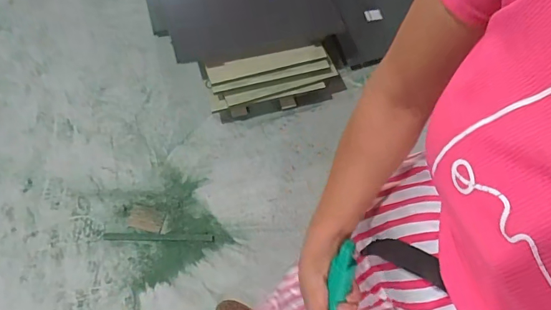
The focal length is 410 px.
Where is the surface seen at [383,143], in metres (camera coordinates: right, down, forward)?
(0.107, -0.012, 0.408)

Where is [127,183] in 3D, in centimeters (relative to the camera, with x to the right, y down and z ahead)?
(-46.3, 9.1, 128.1)

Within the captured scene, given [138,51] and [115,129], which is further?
[138,51]

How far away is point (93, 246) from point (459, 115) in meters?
1.190

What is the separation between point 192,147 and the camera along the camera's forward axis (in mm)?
1352

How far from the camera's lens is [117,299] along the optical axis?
1.132 metres

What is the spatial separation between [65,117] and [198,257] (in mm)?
645

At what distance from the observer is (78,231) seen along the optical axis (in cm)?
120.2

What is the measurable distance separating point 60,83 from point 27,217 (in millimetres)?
471

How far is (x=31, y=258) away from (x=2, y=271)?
7.9 centimetres

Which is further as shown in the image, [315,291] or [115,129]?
[115,129]

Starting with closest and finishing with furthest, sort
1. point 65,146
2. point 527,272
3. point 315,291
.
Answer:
point 527,272 → point 315,291 → point 65,146

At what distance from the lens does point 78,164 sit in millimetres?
1297

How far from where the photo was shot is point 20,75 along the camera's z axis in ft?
5.013

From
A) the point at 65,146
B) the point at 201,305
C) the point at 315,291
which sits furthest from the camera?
the point at 65,146

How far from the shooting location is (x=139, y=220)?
48.49 inches

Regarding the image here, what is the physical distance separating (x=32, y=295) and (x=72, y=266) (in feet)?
0.402

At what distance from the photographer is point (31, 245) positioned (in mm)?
1180

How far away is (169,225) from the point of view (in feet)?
4.007

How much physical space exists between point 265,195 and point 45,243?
0.656m

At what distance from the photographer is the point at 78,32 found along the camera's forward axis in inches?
61.04

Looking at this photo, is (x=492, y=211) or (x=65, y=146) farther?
(x=65, y=146)

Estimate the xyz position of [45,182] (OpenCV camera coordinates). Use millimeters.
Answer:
(-710, 84, 1264)
